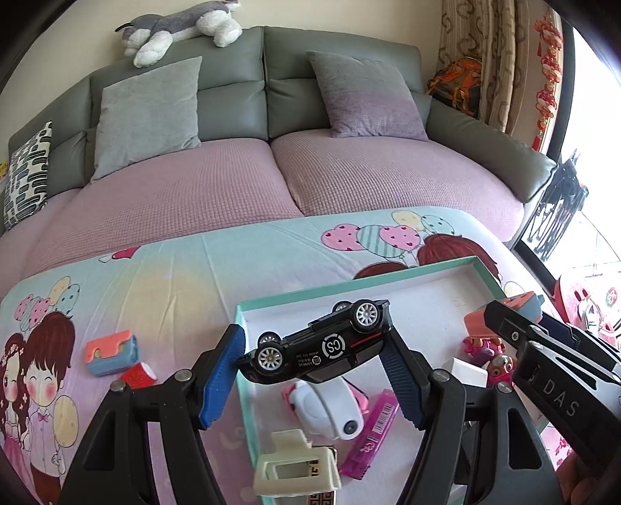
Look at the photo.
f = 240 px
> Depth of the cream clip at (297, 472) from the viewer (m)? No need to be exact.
Close to 0.13 m.
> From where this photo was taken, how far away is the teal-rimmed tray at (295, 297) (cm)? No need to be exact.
Around 22 cm.
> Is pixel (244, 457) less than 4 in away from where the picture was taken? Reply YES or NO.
NO
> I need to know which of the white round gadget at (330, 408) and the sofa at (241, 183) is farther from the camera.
I'd go with the sofa.
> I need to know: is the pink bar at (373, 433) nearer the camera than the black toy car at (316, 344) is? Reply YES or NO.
NO
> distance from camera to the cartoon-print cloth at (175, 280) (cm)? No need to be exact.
Depth: 26 cm.
